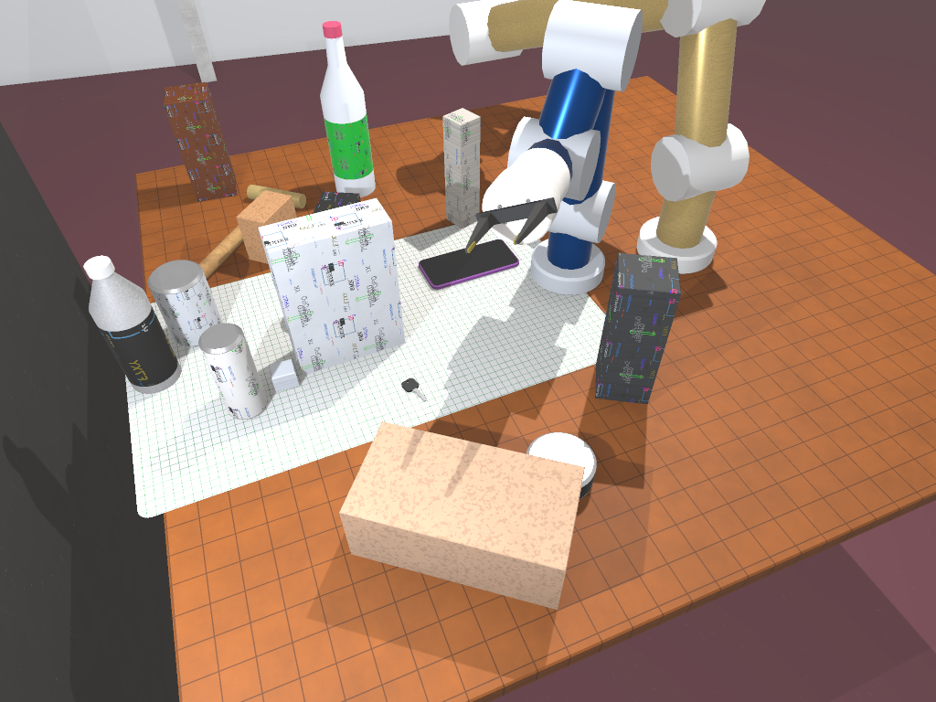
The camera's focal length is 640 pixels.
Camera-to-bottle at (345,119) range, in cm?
111.9
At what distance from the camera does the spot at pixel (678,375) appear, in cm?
91.0
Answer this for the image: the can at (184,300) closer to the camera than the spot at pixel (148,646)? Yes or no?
yes
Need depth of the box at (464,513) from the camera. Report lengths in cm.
65.7
